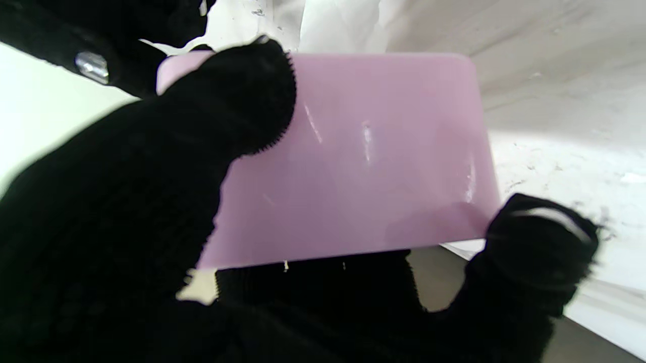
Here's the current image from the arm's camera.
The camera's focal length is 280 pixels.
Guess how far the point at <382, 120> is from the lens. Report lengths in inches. 3.8 in
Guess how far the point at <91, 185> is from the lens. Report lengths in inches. 1.8 in
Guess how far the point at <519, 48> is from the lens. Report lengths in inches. 5.9 in
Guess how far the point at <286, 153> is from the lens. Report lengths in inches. 3.7 in
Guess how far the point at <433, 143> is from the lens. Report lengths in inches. 3.8 in
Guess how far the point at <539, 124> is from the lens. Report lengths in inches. 7.0 in
